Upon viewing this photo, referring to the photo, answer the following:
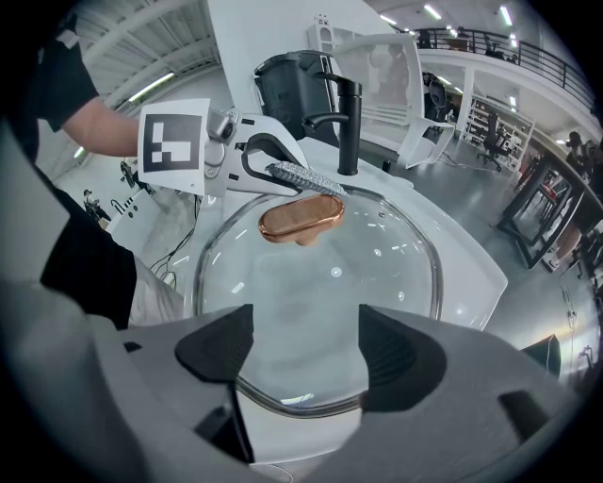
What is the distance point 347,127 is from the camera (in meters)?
0.21

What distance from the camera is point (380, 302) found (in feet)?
0.36

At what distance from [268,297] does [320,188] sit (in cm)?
13.3

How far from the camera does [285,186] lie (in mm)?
182

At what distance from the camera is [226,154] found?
0.13 metres

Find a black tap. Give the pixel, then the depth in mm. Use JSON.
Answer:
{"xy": [348, 114], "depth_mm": 195}

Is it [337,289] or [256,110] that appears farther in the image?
[256,110]

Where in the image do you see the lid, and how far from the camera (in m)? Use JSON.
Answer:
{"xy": [330, 283], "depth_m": 0.124}

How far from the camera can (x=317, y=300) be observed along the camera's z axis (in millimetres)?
118

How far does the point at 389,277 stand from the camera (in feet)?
0.45

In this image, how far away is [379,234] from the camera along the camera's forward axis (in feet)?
0.56

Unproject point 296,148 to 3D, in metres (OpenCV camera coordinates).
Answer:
(-0.011, -0.111, 0.163)

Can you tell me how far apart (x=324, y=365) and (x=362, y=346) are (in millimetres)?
51

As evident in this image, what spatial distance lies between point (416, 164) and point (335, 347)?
0.83 metres

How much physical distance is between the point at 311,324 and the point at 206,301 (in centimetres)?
12.6

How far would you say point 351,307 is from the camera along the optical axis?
0.11 metres

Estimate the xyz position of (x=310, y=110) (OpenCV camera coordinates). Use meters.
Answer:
(0.042, -1.021, 0.933)

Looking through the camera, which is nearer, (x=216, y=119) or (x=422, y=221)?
(x=216, y=119)

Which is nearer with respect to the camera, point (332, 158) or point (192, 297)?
point (192, 297)
